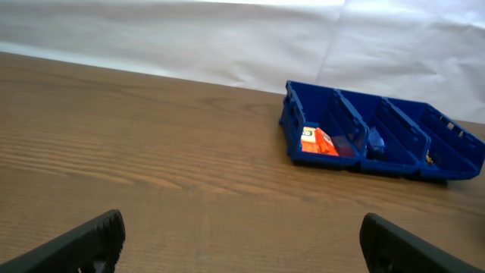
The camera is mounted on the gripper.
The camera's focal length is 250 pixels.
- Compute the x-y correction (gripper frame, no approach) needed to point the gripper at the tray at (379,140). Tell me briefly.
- It's 22.6 cm to the right and 12.1 cm down.
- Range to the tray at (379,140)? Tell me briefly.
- Around 42.3 cm.
